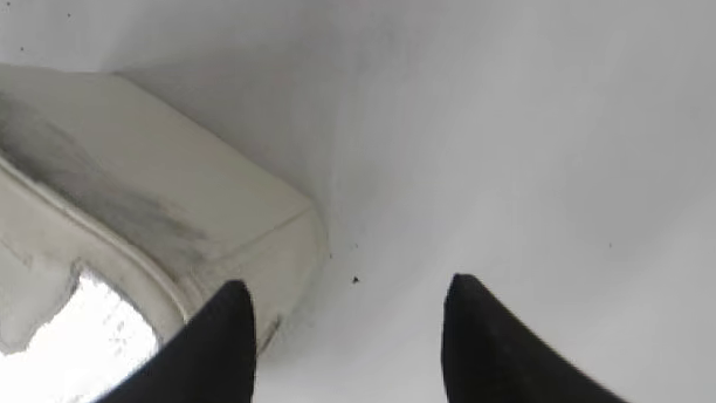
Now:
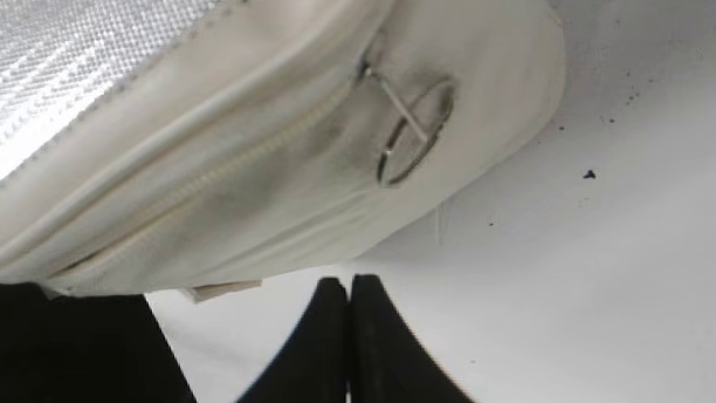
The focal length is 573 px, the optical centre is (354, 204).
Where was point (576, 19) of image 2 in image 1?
[317, 188]
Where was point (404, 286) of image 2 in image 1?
[275, 374]
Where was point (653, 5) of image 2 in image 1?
[355, 173]
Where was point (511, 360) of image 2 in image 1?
[351, 399]
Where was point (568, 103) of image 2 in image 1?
[330, 239]
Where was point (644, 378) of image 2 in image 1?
[420, 387]
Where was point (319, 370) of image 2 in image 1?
on the gripper
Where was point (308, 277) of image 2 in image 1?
hidden
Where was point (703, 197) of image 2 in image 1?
[416, 278]
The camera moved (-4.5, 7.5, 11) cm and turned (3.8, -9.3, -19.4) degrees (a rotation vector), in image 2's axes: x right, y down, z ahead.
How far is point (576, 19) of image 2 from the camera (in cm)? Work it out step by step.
Same point in image 1: (317, 188)
Lens distortion: small
Without the rotation = (317, 188) rotated by (-3.8, 9.3, 19.4) degrees = (410, 230)
Shift in y = 230 - 19 = 211 px
Pixels from centre = 230 - 204 = 26 px
Depth = (focal length * move down - pixels from centre * move ahead) / shift = (573 * 7.5 - 26 * 11) / 211 = (4297.5 - 286) / 211 = 4011.5 / 211 = 19.0 cm
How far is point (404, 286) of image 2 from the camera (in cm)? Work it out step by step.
Same point in image 1: (275, 374)
Lens distortion: small
Without the rotation = (275, 374) rotated by (-3.8, 9.3, 19.4) degrees = (308, 392)
Shift in y = 392 - 286 = 106 px
Pixels from centre = 392 - 204 = 188 px
Depth = (focal length * move down - pixels from centre * move ahead) / shift = (573 * 7.5 - 188 * 11) / 106 = (4297.5 - 2068) / 106 = 2229.5 / 106 = 21.0 cm
